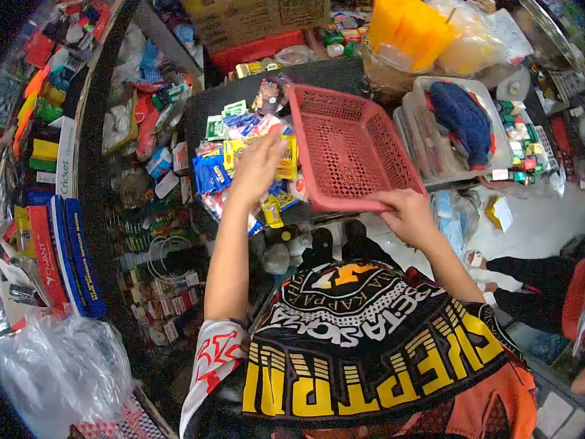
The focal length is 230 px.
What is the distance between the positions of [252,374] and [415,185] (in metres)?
0.373

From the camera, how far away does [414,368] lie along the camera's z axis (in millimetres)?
138

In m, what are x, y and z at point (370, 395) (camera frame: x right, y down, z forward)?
(0.059, 0.141, 0.131)

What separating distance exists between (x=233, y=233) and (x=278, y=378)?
19.8 centimetres

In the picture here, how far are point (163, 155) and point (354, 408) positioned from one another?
70.9 centimetres

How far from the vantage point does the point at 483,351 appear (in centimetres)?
12.1

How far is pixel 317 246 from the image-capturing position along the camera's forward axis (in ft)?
3.840

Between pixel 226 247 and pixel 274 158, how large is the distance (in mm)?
143

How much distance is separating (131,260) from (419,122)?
88.5 cm

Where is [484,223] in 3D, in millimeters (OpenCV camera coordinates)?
(1289, 24, 1107)

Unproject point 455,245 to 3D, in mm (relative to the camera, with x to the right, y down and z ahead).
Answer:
(802, 125, 892)

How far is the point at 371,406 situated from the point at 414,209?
24.2 cm

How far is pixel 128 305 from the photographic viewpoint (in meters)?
0.555

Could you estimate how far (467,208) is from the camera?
888 millimetres

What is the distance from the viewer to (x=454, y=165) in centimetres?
27.8

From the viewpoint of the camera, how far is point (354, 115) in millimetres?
463

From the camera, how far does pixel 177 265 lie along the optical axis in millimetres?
665

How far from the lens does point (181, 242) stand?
665 mm

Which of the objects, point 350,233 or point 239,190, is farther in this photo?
point 350,233
